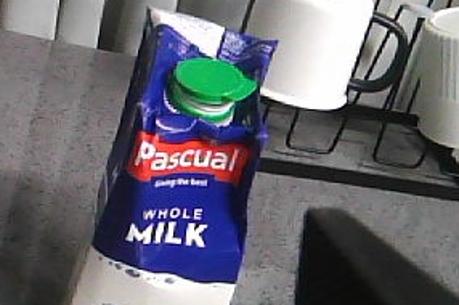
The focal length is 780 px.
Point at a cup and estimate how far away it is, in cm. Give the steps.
Pixel: (313, 12)
Edge pixels: (245, 22), (403, 65)
Size in pixels = √((403 - 245)² + (65 - 22)²) = 164 px
Actual size ≈ 12.8 cm
Distance = focal length · actual size / size in pixels = 780 · 12.8 / 164 = 60.9 cm
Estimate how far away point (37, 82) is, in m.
0.70
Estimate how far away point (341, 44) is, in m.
0.59
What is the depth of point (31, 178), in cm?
57.3
